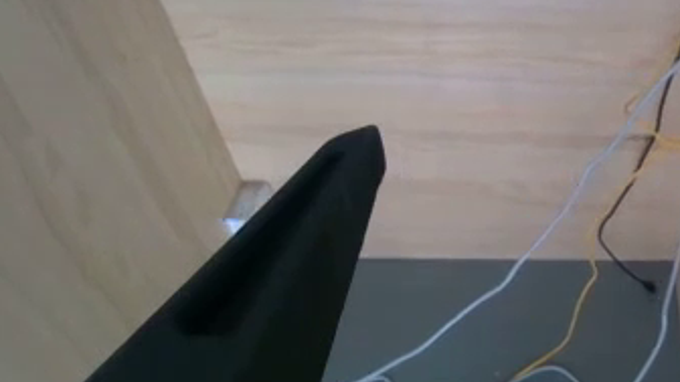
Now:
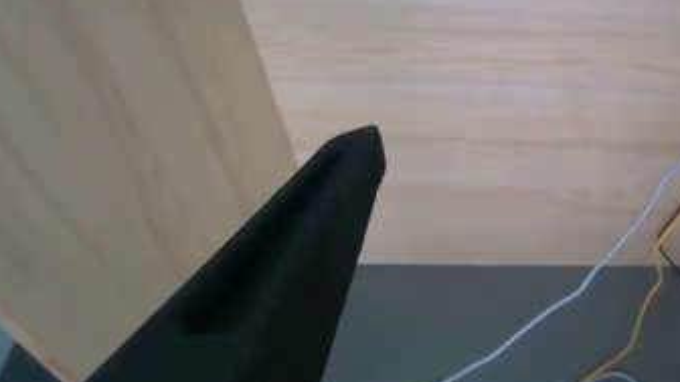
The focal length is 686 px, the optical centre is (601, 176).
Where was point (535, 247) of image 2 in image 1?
[476, 241]
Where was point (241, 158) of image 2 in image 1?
[158, 149]
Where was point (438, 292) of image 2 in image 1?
[379, 285]
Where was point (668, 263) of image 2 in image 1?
[609, 258]
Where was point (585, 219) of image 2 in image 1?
[524, 212]
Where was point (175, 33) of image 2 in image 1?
[72, 22]
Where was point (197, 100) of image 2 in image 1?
[101, 89]
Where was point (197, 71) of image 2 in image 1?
[100, 61]
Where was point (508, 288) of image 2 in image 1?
[450, 281]
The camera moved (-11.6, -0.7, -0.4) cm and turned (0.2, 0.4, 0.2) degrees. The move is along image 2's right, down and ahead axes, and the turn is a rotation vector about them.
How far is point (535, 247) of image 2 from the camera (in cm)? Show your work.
Match in image 1: (476, 241)
Lens distortion: small
With the camera's turn undone = (476, 241) rotated by (-0.2, -0.4, -0.2) degrees = (471, 244)
Disparity in x = 471 − 535 = -64 px
Pixels from centre = 471 − 601 = -130 px
Depth = (focal length × move right − pixels from centre × move ahead) / disparity = (686 × (-11.6) − (-130) × (-0.4)) / (-64) = (-7957.6 − 52) / (-64) = -8009.6 / (-64) = 125.2 cm
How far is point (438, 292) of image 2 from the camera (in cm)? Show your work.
Match in image 1: (379, 285)
Lens distortion: small
With the camera's turn undone = (379, 285) rotated by (-0.2, -0.4, -0.2) degrees = (374, 288)
Disparity in x = 374 − 438 = -64 px
Pixels from centre = 374 − 601 = -227 px
Depth = (focal length × move right − pixels from centre × move ahead) / disparity = (686 × (-11.6) − (-227) × (-0.4)) / (-64) = (-7957.6 − 90.8) / (-64) = -8048.4 / (-64) = 125.8 cm
